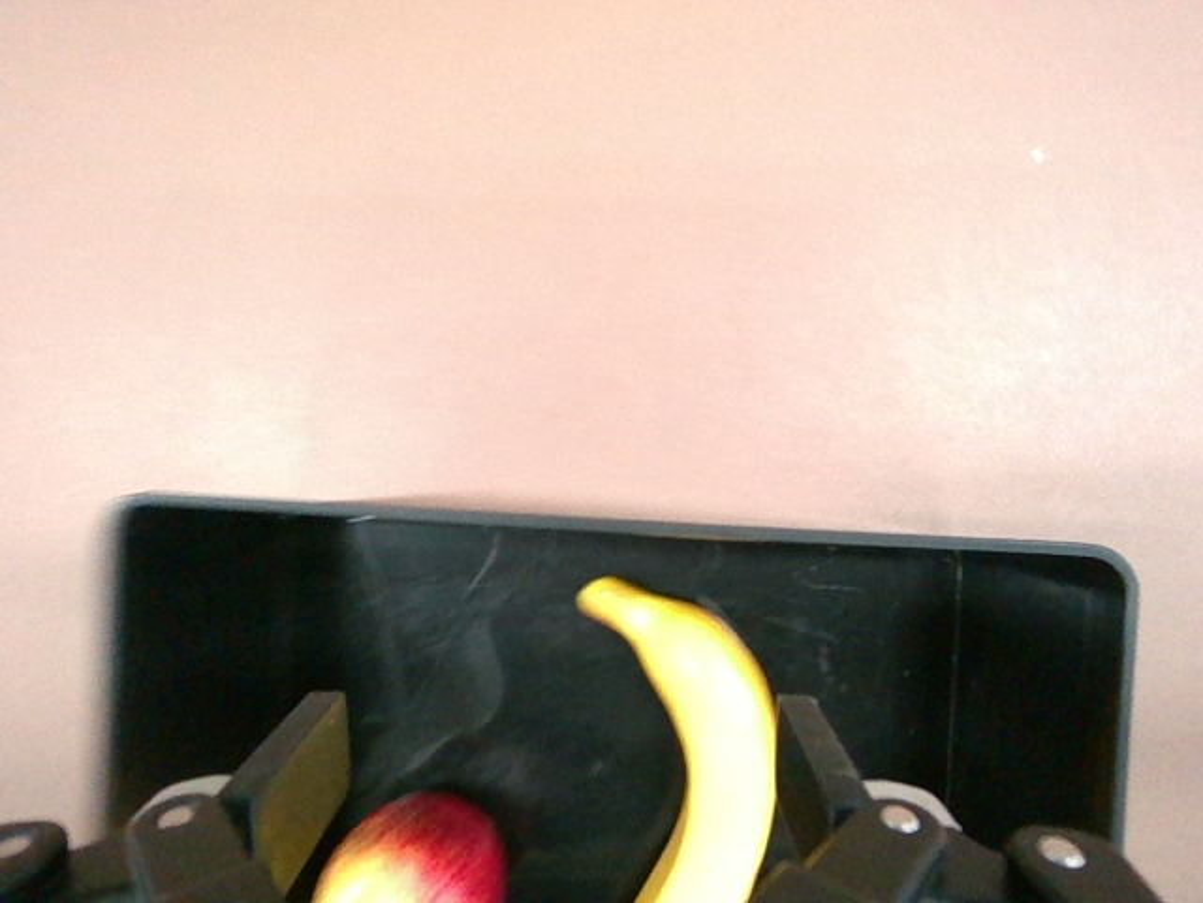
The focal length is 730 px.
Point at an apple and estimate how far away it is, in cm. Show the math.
Position in the image: (427, 847)
Edges: (337, 846), (502, 846)
Apparent span = 502 - 337 = 165 px
Real span ≈ 6.6 cm
Distance = focal length × real span / apparent span = 730 × 6.6 / 165 = 29.2 cm
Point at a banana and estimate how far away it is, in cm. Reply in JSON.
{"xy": [711, 687], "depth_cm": 28.6}
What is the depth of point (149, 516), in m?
0.248
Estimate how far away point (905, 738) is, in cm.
31.1
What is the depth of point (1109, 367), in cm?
30.5
